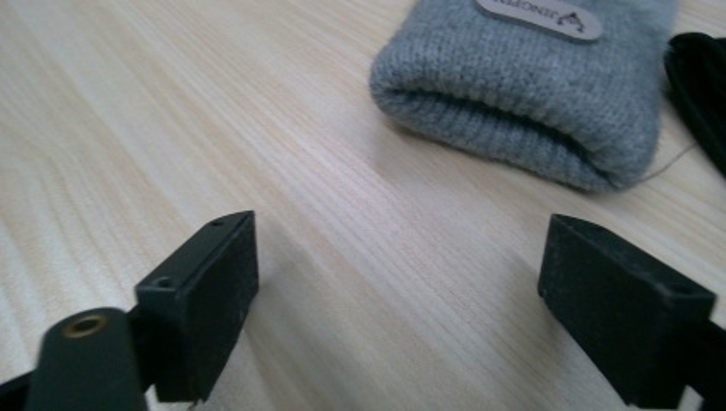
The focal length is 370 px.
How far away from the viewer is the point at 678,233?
0.360 ft

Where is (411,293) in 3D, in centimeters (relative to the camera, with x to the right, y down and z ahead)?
(1.3, 2.4, 10.2)

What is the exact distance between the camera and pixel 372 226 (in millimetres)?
112

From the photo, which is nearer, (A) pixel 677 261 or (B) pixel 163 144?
(A) pixel 677 261

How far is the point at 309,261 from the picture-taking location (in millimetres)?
107

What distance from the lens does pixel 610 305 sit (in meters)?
0.065

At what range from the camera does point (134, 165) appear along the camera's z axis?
0.124m

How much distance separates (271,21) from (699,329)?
0.557ft

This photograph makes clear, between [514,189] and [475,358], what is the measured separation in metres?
0.054

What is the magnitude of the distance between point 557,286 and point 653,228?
0.181ft

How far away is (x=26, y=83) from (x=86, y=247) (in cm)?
8.6

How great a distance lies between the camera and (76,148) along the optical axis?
128 mm

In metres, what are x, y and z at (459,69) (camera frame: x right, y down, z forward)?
(0.025, -0.036, 0.097)

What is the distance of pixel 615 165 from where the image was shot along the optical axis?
10.0cm

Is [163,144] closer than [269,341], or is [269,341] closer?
[269,341]

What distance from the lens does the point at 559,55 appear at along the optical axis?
3.82 inches

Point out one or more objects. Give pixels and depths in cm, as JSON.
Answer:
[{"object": "ribbed cuff", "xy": [516, 112], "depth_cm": 10.1}]
